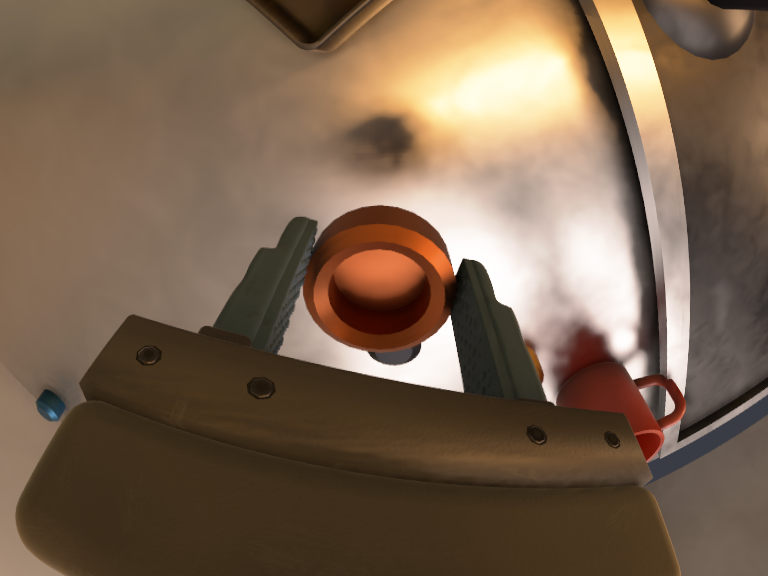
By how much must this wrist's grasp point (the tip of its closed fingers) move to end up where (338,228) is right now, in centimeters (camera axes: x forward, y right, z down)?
(-1.6, -1.7, -1.0)

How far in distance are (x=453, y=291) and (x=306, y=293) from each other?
5.6 cm

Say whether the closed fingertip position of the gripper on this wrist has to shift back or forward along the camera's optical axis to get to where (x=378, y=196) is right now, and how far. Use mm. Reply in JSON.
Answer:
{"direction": "forward", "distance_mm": 78}

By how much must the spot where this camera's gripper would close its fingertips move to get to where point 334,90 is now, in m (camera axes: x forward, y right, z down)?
(0.042, -0.029, -0.100)

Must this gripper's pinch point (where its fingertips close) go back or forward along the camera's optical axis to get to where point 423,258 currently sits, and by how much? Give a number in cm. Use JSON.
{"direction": "back", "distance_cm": 1.9}

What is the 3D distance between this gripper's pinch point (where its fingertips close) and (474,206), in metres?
0.106

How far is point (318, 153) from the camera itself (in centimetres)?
21.5

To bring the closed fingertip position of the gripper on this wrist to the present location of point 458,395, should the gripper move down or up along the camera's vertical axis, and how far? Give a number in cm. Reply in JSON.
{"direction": "down", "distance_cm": 3.2}

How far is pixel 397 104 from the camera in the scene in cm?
19.9

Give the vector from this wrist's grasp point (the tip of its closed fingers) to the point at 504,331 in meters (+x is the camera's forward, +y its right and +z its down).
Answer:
(-0.040, 0.037, 0.025)

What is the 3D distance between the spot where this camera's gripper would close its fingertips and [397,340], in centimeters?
3.4

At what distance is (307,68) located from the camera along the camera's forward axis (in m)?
0.187

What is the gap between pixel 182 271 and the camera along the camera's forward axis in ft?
0.863

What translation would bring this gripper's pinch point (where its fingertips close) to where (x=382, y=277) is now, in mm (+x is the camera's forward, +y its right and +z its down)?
(9, -1, 7)

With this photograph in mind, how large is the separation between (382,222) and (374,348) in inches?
2.15

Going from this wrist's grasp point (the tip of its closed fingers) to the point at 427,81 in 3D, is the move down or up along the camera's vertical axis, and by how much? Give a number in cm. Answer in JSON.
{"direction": "up", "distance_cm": 10.4}

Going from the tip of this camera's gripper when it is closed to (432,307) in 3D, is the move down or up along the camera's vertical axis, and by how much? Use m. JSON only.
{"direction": "down", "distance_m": 0.019}

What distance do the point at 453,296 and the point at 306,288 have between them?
5.7cm

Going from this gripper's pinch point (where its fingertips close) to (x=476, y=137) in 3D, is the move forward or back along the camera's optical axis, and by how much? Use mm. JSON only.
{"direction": "forward", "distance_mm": 55}

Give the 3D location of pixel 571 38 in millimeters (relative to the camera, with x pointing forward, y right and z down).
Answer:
(169, 109, -145)
